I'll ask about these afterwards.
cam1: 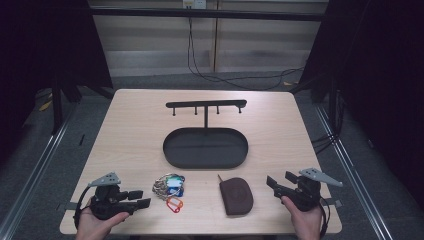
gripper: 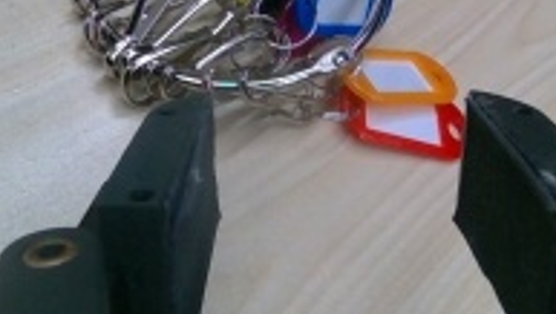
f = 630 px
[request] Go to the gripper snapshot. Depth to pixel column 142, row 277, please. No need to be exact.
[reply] ~0.07 meters
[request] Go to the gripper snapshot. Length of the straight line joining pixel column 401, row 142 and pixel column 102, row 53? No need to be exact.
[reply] ~0.09 meters
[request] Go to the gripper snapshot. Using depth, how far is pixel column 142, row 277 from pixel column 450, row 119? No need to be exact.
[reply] ~0.14 meters
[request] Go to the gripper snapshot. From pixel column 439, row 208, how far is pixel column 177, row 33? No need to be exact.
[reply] ~0.09 meters
